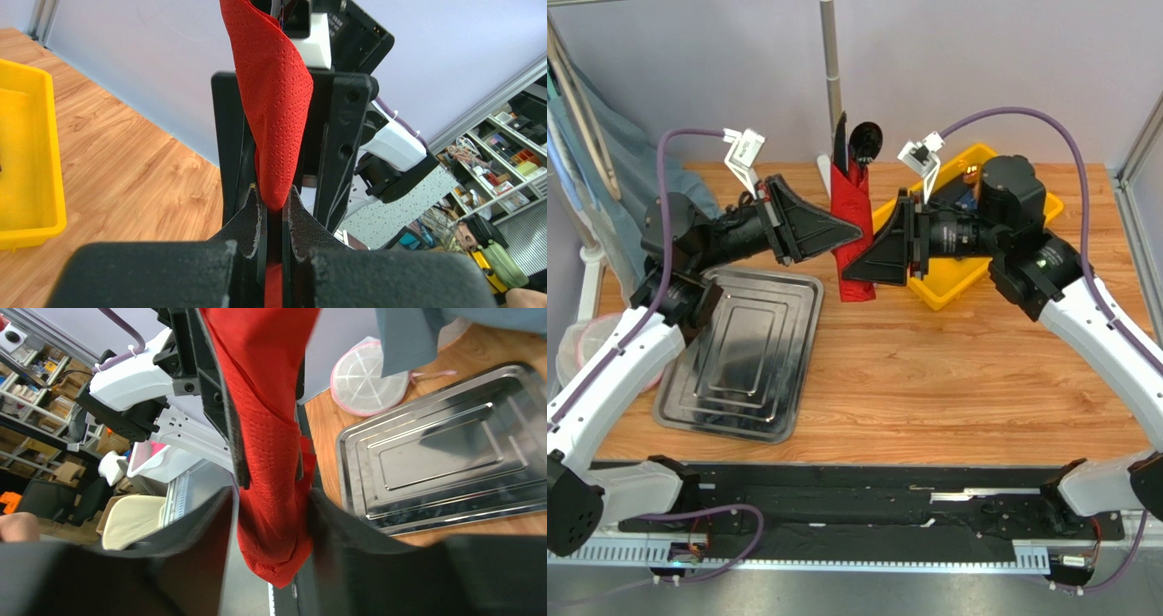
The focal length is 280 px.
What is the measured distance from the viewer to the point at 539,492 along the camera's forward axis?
371 millimetres

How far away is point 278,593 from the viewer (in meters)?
0.552

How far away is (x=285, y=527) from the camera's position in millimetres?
111

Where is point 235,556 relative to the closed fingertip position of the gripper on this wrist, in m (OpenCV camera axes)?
(-0.084, 0.219, 0.529)

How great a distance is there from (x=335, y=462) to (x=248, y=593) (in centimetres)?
34.8

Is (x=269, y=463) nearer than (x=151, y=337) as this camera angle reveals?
Yes

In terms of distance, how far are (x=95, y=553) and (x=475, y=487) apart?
0.513 meters

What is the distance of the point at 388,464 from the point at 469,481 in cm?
13.4

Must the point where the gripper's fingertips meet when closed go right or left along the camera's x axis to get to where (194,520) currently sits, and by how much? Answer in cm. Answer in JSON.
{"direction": "left", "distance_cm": 2.6}

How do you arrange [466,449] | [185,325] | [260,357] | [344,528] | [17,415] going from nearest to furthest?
[260,357] → [344,528] → [185,325] → [466,449] → [17,415]

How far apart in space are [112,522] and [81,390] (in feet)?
3.895

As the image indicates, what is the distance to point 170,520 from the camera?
0.954 m

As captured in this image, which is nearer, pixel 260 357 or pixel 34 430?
pixel 260 357

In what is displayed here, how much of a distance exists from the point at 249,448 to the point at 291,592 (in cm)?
52.2

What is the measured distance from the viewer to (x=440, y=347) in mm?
564

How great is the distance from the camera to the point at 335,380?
2.015 ft

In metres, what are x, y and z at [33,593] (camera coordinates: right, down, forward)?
(-0.027, 0.015, 0.031)

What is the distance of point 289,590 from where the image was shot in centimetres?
54.0

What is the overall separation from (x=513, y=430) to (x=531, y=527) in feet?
0.496

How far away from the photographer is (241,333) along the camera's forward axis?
0.063 meters

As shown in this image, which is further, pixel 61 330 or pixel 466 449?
pixel 61 330

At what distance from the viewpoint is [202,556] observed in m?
0.087

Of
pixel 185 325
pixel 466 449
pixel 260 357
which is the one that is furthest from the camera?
pixel 466 449

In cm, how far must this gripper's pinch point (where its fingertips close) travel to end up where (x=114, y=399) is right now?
34.7

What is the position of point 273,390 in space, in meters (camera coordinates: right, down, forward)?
(0.001, -0.019, 0.073)

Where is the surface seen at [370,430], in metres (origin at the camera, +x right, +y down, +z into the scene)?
(0.216, -0.066, 0.591)

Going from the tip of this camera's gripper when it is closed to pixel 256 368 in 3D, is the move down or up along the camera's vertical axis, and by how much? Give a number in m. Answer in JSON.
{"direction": "up", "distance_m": 0.040}
